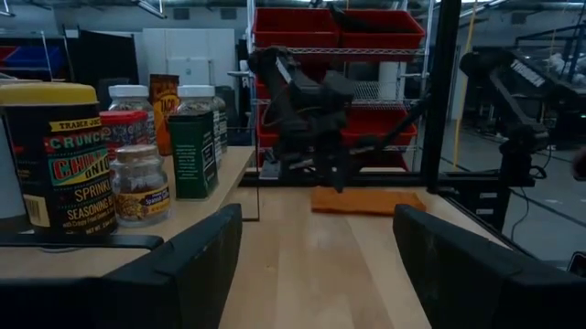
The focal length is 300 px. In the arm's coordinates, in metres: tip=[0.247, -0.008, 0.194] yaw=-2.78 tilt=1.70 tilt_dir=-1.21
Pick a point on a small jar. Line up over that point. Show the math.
Small jar: at (139, 181)
Going straight down, the gripper lands: below the image
Gap right in the image ≈ -0.128 m
Gap up in the image ≈ 0.114 m
Image right, in the arm's axes = (cos(yaw), sin(yaw)) = (cos(-2.78), sin(-2.78)) = (-0.935, -0.354)
Image up, in the arm's axes = (-sin(yaw), cos(yaw)) = (0.354, -0.935)
Move = gap right × image right + gap up × image up = -0.128 × (-0.935, -0.354) + 0.114 × (0.354, -0.935) = (0.160, -0.061) m
New position = tip + move = (0.247, -0.008) + (0.160, -0.061) = (0.407, -0.069) m
Length of the move = √(0.160² + (-0.061)²) = 0.171 m
Lined up before moving (within 0.02 m)? 0.171 ≥ 0.02, so no
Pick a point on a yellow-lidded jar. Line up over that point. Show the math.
Yellow-lidded jar: at (49, 110)
Going straight down, the gripper lands: below the image
Gap right in the image ≈ -0.162 m
Gap up in the image ≈ 0.083 m
Image right, in the arm's axes = (cos(yaw), sin(yaw)) = (cos(-2.78), sin(-2.78)) = (-0.935, -0.354)
Image up, in the arm's axes = (-sin(yaw), cos(yaw)) = (0.354, -0.935)
Move = gap right × image right + gap up × image up = -0.162 × (-0.935, -0.354) + 0.083 × (0.354, -0.935) = (0.181, -0.020) m
New position = tip + move = (0.247, -0.008) + (0.181, -0.020) = (0.428, -0.028) m
Length of the move = √(0.181² + (-0.020)²) = 0.182 m
Lined up before moving (within 0.02 m)? 0.182 ≥ 0.02, so no
